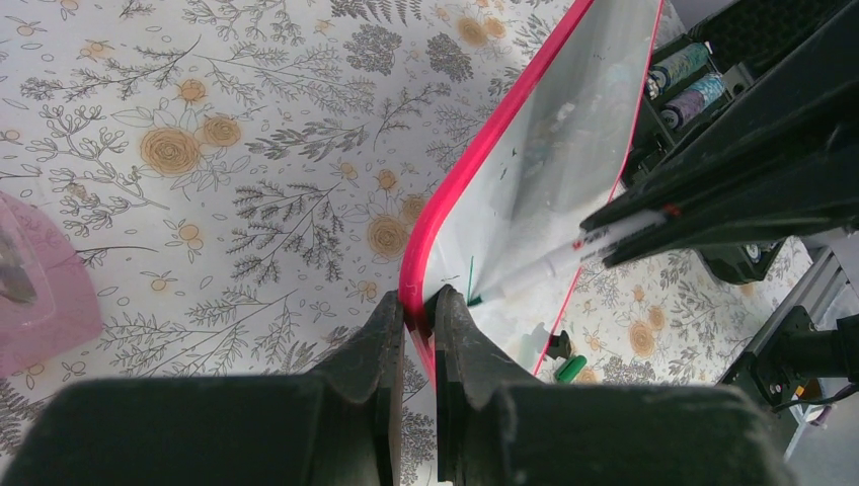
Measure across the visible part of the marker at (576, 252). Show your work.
Actual size ≈ 7.3 cm
Edges: (481, 291), (665, 216)
Size in pixels = √((665 - 481)² + (291 - 216)²) = 199 px
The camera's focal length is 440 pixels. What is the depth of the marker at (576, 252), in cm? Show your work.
Distance from the camera = focal length × actual size / size in pixels = 440 × 7.3 / 199 = 16.1 cm
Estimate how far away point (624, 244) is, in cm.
16.0
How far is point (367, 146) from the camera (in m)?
0.405
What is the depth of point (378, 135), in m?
0.414
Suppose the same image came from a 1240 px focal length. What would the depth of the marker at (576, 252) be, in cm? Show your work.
Distance from the camera = focal length × actual size / size in pixels = 1240 × 7.3 / 199 = 45.5 cm
